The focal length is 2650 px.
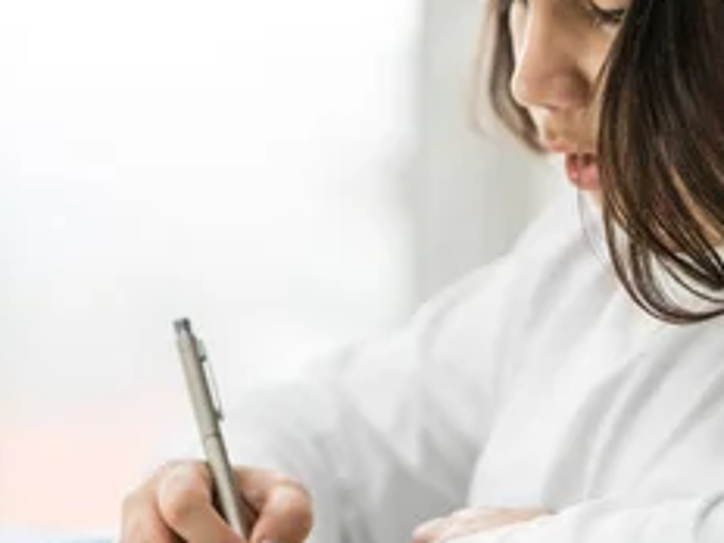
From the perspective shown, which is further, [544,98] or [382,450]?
[382,450]

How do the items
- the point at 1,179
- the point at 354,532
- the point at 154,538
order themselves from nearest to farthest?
the point at 154,538, the point at 354,532, the point at 1,179

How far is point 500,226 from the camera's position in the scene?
252cm

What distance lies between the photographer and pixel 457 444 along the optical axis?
170 cm

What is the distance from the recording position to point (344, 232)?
2435mm

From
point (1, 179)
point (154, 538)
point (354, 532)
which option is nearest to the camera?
point (154, 538)

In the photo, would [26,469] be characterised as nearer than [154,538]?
No

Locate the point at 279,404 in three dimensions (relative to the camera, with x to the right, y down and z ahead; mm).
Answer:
(-53, 85, 1696)

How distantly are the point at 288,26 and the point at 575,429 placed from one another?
3.24 ft

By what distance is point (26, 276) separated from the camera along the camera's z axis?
2292 millimetres

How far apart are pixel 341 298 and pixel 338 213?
8cm

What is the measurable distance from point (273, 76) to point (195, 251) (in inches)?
6.8

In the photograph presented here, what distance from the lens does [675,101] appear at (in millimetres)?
1301

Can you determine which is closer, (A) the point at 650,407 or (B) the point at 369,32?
(A) the point at 650,407

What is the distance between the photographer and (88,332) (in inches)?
91.2

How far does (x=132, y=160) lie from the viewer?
7.62ft

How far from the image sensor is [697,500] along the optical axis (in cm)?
110

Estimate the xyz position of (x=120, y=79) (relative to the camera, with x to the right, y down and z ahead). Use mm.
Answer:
(-212, -168, 2309)

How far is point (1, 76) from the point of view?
7.42ft

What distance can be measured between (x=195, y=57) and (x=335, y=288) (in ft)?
0.84

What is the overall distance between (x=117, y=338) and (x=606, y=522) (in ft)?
4.11

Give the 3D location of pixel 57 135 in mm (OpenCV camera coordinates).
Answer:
(-265, -118, 2292)

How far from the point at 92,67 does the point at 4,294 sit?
8.3 inches
